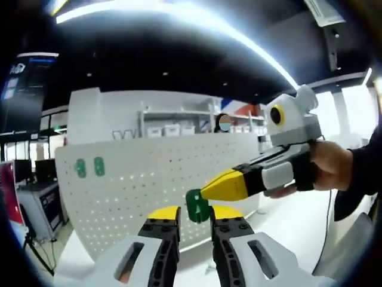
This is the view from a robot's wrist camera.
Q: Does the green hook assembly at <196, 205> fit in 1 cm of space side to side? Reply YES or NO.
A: NO.
